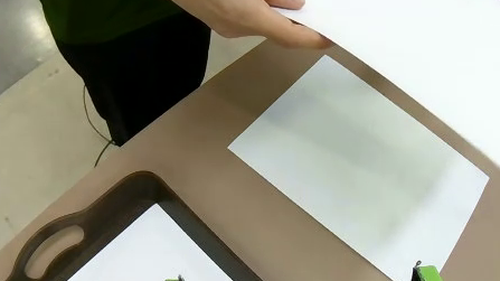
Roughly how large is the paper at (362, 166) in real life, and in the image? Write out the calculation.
True size ~ 29.5 cm
Endpoints: (279, 100), (456, 241)
Size in the image = sqrt((456 - 279)**2 + (241 - 100)**2) = 226 px
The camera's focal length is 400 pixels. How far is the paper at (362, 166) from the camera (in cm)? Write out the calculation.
Distance from the camera = focal length * true size / size in the image = 400 * 29.5 / 226 = 52.2 cm
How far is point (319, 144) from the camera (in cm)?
50.5
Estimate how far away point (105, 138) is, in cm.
140.2
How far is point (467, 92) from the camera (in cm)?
31.3
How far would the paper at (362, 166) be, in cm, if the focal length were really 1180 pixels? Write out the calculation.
Distance from the camera = focal length * true size / size in the image = 1180 * 29.5 / 226 = 154.0 cm
